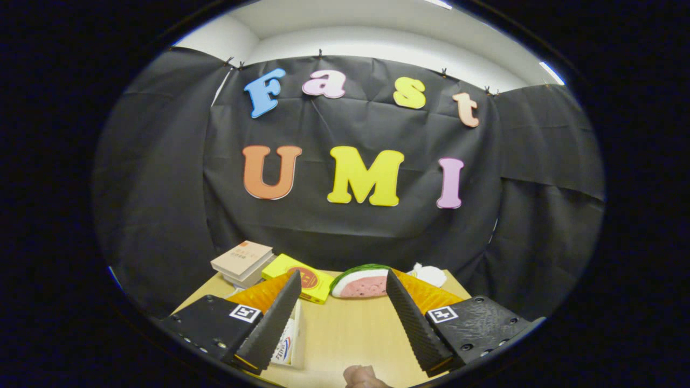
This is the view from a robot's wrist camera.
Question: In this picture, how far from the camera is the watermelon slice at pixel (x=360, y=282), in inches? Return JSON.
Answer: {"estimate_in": 22.1}

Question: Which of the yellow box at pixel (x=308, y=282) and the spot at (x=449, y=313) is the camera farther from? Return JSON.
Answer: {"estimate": "yellow box at pixel (x=308, y=282)"}

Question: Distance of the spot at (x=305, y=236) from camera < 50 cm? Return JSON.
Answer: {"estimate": false}

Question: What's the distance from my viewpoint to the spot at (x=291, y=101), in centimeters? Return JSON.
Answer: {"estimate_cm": 72.7}

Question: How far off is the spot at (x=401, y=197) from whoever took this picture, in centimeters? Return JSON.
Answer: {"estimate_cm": 79.8}

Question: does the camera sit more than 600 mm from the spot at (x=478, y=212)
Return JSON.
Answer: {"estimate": true}

